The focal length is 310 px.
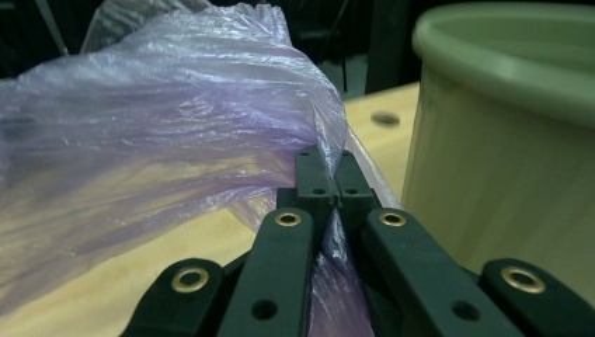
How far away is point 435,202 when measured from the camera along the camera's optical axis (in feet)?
0.686

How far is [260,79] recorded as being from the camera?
134 mm

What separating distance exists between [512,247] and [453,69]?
0.360ft

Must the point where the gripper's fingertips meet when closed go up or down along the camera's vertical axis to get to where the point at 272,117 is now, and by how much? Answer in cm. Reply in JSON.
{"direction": "up", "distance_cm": 2.8}

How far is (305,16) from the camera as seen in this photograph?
2.183 meters

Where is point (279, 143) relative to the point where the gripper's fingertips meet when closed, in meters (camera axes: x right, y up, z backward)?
(-0.016, 0.017, -0.005)

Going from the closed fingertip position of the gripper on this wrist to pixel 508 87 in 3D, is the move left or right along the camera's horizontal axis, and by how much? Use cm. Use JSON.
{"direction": "right", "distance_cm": 8.4}

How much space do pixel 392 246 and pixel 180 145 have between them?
0.315 feet

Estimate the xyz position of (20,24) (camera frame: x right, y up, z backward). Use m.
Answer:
(-1.346, 0.700, -1.472)

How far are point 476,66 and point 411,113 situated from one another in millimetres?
423

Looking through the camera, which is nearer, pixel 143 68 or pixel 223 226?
pixel 143 68

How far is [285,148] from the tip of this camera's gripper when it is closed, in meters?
0.021

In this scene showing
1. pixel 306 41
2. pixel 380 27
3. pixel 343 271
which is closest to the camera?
pixel 343 271

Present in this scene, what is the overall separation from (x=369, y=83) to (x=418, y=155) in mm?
1528

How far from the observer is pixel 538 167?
14.8 centimetres

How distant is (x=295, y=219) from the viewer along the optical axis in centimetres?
7.6

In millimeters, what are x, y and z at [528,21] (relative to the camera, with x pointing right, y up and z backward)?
(197, 126, -258)

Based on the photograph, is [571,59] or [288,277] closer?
[288,277]

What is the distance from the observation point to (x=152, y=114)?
130mm

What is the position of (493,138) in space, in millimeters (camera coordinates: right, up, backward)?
(102, 16, -157)

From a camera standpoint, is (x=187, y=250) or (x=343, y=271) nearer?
(x=343, y=271)

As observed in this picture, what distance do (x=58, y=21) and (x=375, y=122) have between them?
1789mm

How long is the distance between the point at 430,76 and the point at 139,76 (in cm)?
15.8

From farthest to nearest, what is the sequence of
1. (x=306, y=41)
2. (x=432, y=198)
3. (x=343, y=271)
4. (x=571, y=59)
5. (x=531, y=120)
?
(x=306, y=41) > (x=571, y=59) > (x=432, y=198) > (x=531, y=120) > (x=343, y=271)

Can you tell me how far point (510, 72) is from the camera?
134 millimetres

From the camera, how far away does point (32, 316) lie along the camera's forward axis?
0.793ft

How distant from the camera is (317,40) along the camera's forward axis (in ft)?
6.179
